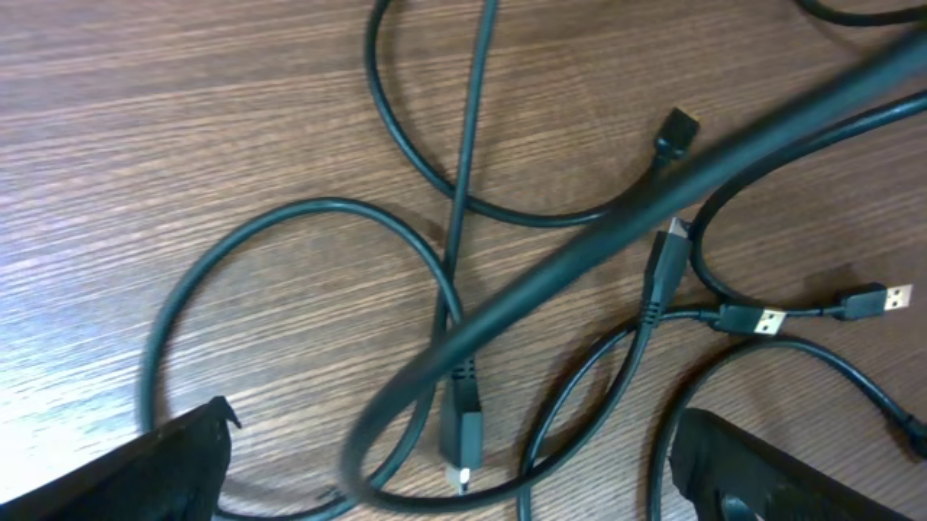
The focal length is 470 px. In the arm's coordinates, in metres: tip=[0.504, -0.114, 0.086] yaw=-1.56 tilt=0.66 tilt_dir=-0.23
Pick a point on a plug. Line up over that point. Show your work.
Plug: pixel (874, 298)
Where the gripper would land: (415, 397)
Gap right in the picture ≈ 0.209 m
Gap up in the picture ≈ 0.044 m
Picture right, in the arm's axes = (cos(yaw), sin(yaw)) = (cos(-1.56), sin(-1.56)) = (0.011, -1.000)
Picture up, in the arm's axes = (-sin(yaw), cos(yaw)) = (1.000, 0.011)
Move = gap right * picture right + gap up * picture up = 0.209 * (0.011, -1.000) + 0.044 * (1.000, 0.011) = (0.046, -0.209) m
New position = tip + move = (0.504, -0.114) + (0.046, -0.209) = (0.550, -0.323) m
Length of the move = sqrt(0.046^2 + (-0.209)^2) = 0.214 m
Lined up before moving (within 0.02 m)? 0.214 >= 0.02, so no
